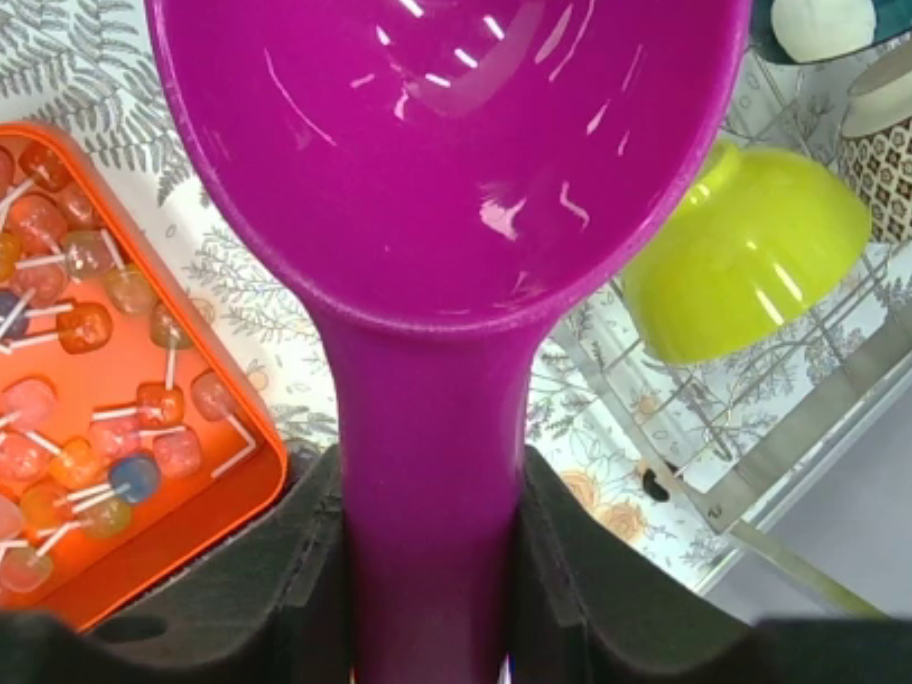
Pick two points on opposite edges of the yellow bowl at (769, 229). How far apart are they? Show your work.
Real span: about 10.2 cm
Edges: (670, 362), (817, 161)
Span in pixels = sqrt((817 - 670)^2 + (362 - 161)^2) = 249 px
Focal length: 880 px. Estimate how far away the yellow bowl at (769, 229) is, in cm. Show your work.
Distance = focal length * real span / span in pixels = 880 * 10.2 / 249 = 36.0 cm
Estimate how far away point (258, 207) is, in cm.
9.6
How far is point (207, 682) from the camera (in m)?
0.048
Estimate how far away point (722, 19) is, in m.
0.086
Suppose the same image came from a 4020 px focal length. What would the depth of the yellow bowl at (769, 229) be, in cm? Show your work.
Distance = focal length * real span / span in pixels = 4020 * 10.2 / 249 = 164.7 cm
